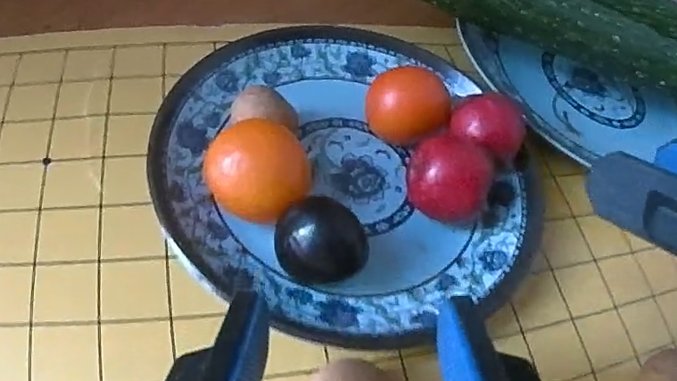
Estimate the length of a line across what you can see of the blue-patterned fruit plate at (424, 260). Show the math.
Real span ≈ 14.5 cm
Edge pixels: (169, 92), (519, 277)
Span in pixels = √((519 − 169)² + (277 − 92)²) = 396 px
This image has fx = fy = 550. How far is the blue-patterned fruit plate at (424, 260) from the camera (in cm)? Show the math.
Distance from the camera = focal length × real span ÷ span in pixels = 550 × 14.5 ÷ 396 = 20.1 cm
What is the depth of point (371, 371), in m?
0.14
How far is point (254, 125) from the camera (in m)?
0.17
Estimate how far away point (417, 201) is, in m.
0.19
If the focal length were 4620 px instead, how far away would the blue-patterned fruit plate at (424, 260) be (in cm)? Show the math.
Distance from the camera = focal length × real span ÷ span in pixels = 4620 × 14.5 ÷ 396 = 169.2 cm
